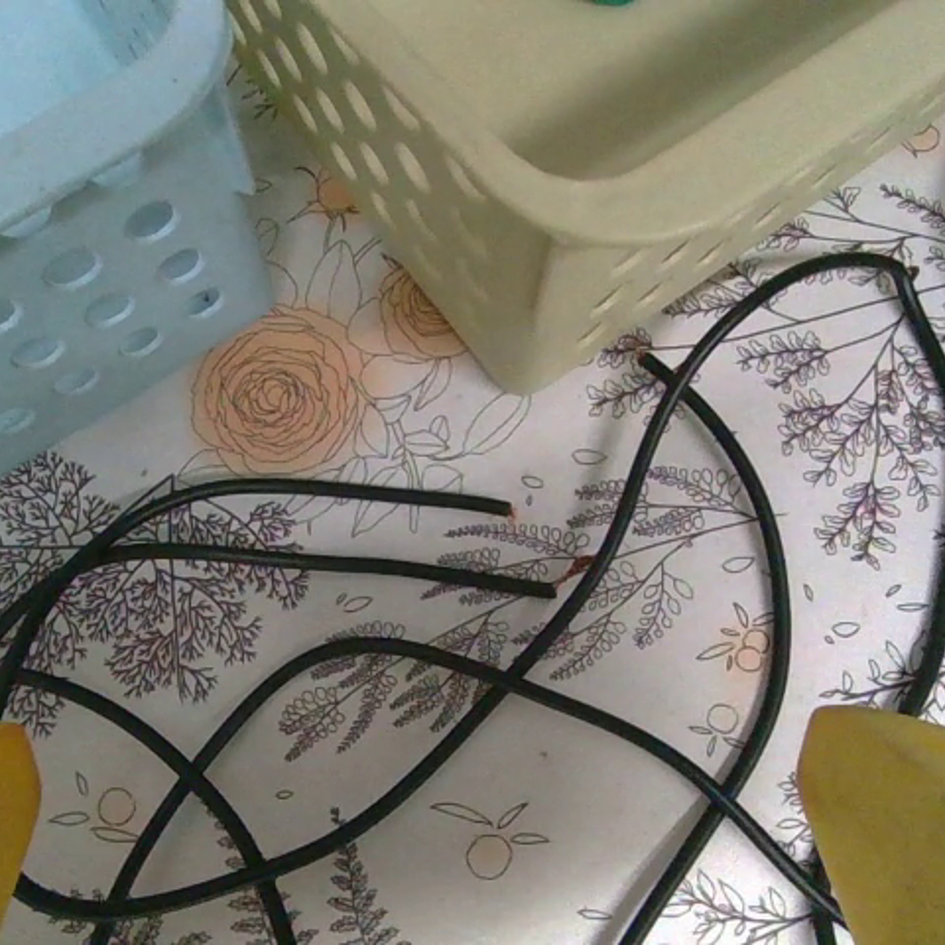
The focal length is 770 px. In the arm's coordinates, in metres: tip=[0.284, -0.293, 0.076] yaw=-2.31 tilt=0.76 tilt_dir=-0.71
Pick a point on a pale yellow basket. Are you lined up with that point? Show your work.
Pale yellow basket: pixel (579, 99)
Spot straight below the gripper: (423, 739)
Error right in the image ≈ 0.040 m
Error up in the image ≈ 0.143 m
Image right, in the arm's axes = (cos(yaw), sin(yaw)) = (cos(-2.31), sin(-2.31)) = (-0.674, -0.739)
Image up, in the arm's axes = (-sin(yaw), cos(yaw)) = (0.739, -0.674)
Move = error right × image right + error up × image up = 0.040 × (-0.674, -0.739) + 0.143 × (0.739, -0.674) = (0.079, -0.126) m
Target = tip + move = (0.284, -0.293) + (0.079, -0.126) = (0.363, -0.419) m
Distance to move = √(0.079² + (-0.126)²) = 0.149 m
Lined up (within 0.02 m)? 0.149 ≥ 0.02, so no
